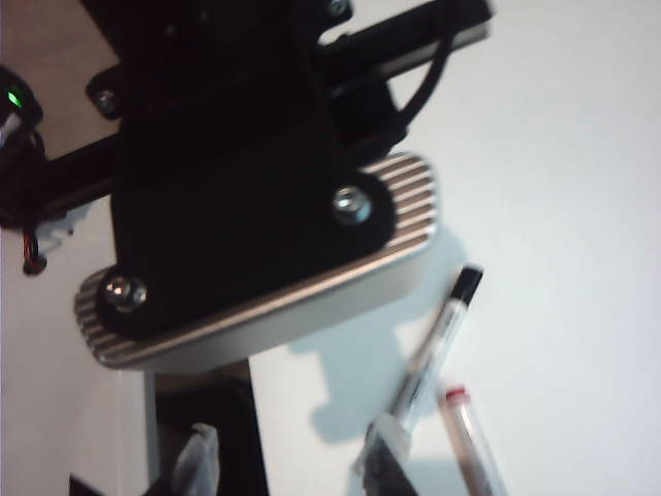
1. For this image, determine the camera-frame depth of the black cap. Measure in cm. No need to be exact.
34 centimeters
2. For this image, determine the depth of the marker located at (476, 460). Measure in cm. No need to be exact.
29 centimeters
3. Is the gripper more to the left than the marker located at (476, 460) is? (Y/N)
Y
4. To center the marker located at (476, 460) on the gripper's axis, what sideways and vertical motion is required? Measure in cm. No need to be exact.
Right 9 centimeters and down 18 centimeters
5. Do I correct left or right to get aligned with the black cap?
Right
